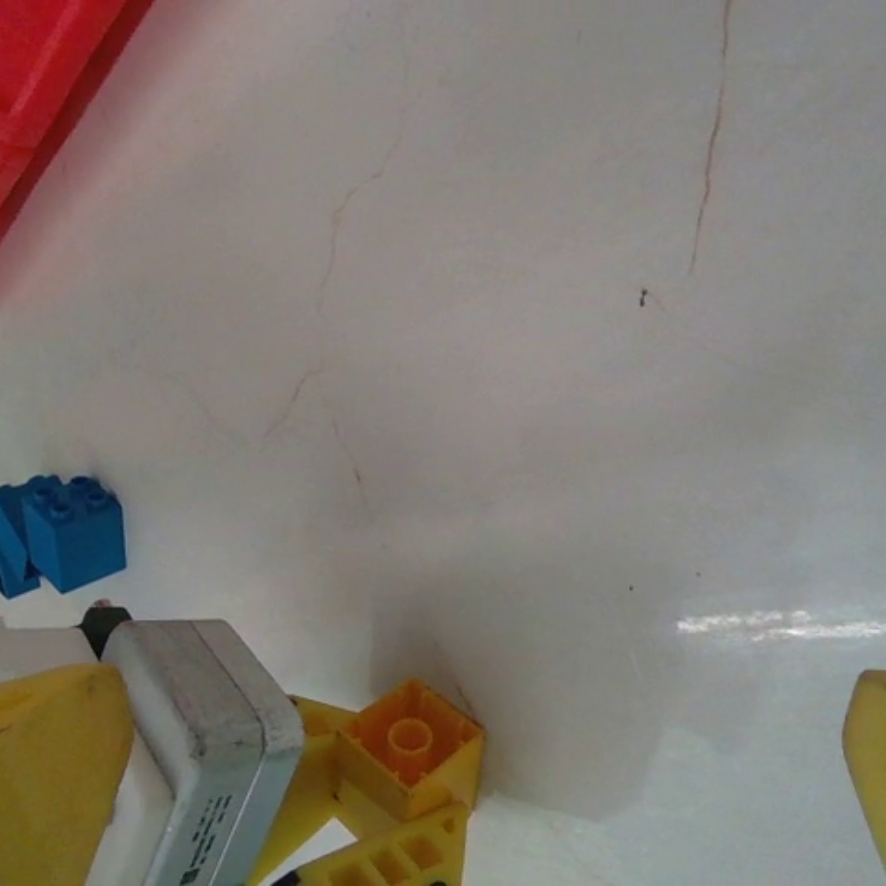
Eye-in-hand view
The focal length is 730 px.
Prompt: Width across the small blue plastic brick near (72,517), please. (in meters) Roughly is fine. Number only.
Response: 0.04

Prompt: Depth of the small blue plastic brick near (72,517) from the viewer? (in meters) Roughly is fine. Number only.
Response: 0.33

